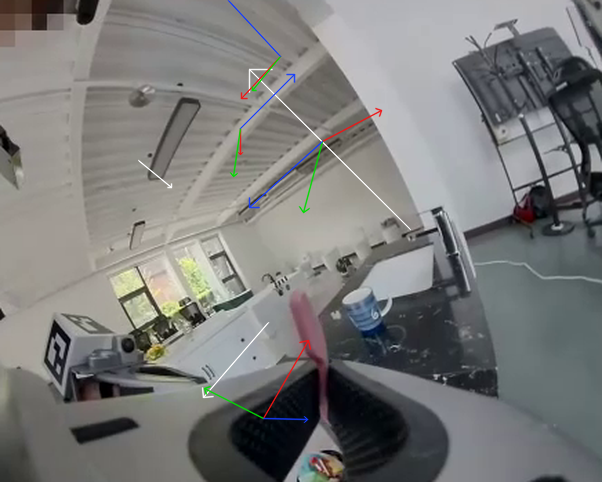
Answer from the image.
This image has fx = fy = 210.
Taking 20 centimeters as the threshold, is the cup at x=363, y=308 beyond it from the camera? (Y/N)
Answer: Y.
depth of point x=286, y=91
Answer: Roughly 218 centimeters from the viewpoint.
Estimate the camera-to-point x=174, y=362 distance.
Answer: I'd estimate 132 centimeters.
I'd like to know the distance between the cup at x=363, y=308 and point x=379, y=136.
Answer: Estimated: 515 centimeters.
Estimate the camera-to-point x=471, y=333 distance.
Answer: The camera is 26 centimeters from point x=471, y=333.
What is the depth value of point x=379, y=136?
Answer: Close to 451 centimeters.
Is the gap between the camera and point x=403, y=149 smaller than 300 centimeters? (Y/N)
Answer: Y.
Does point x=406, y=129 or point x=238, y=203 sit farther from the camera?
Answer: That would be point x=238, y=203.
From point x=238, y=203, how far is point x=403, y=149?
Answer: Close to 486 centimeters.
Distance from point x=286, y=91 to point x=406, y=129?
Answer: The distance is about 160 centimeters.
